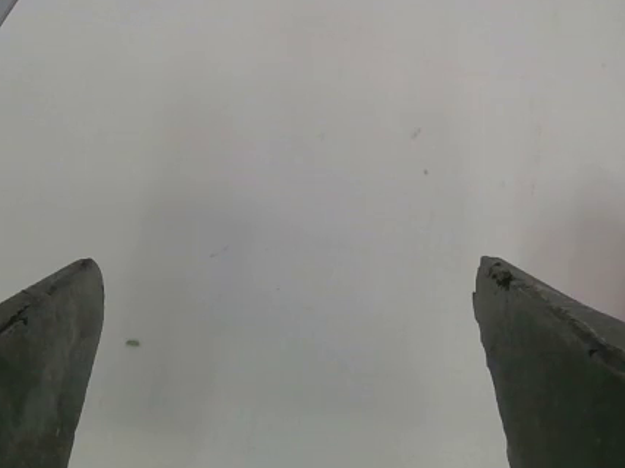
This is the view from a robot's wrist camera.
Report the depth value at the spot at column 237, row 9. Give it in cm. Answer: 37 centimeters
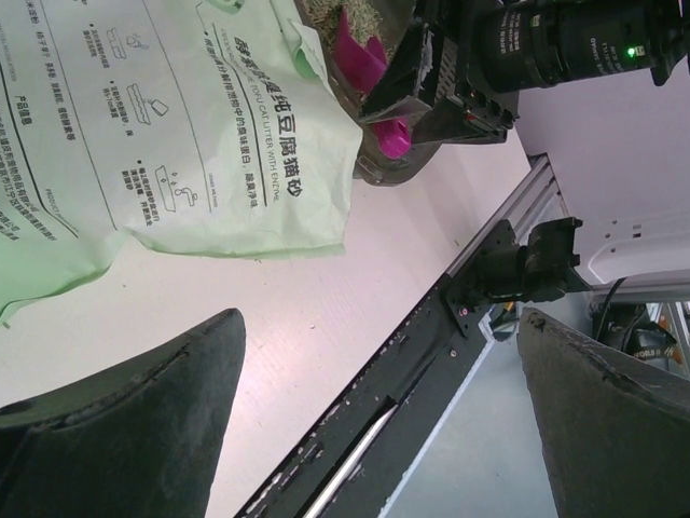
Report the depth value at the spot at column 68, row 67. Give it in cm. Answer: 25 centimeters
